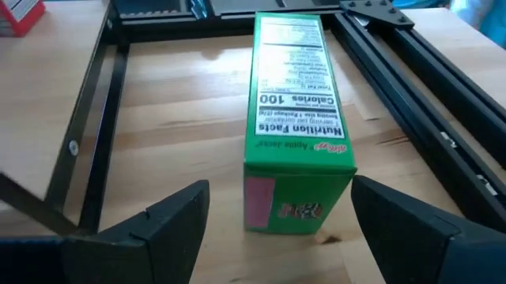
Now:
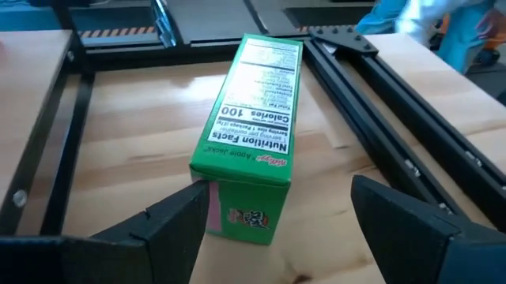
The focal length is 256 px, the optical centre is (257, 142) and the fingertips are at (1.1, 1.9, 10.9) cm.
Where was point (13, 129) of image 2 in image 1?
[61, 91]
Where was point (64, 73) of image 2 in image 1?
[103, 43]
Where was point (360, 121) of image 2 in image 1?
[395, 95]
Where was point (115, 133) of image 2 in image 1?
[149, 100]
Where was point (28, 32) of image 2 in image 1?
[70, 2]
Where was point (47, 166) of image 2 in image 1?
[91, 127]
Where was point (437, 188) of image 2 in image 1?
[474, 158]
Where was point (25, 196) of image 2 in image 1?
[77, 147]
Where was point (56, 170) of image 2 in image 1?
[98, 132]
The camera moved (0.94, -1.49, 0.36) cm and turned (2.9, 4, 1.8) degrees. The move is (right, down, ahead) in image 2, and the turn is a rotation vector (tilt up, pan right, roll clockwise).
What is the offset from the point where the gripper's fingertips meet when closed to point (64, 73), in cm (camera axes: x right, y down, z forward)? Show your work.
Match in image 1: (103, 43)
Lens distortion: small, but the point shifts too little to triangulate reliably
Depth by eye: about 20.0 cm
Right of the camera: about -15.3 cm
Down from the camera: about -5.5 cm
Offset = (right, down, depth) - fingertips = (-15.3, -5.5, 20.0) - (1.1, 1.9, 10.9) = (-16.4, -7.4, 9.1) cm
Between the fingers? no
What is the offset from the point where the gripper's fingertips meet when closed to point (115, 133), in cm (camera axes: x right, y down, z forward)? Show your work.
Match in image 1: (149, 100)
Lens distortion: small
With the camera's turn undone = (149, 100) rotated by (-2.9, -4, -1.8) degrees = (127, 116)
Disparity in y = 116 - 133 = -17 px
Pixels from centre = 116 - 142 = -26 px
Depth = (focal length * move down - pixels from centre * move ahead) / disparity = (256 * (-1.49) - (-26) * 0.36) / (-17) = (-381.44 - (-9.36)) / (-17) = -372.08 / (-17) = 21.9 cm
Right of the camera: about -12.3 cm
Down from the camera: about -0.8 cm
Offset = (right, down, depth) - fingertips = (-12.3, -0.8, 21.9) - (1.1, 1.9, 10.9) = (-13.4, -2.7, 11.0) cm
Between the fingers? no
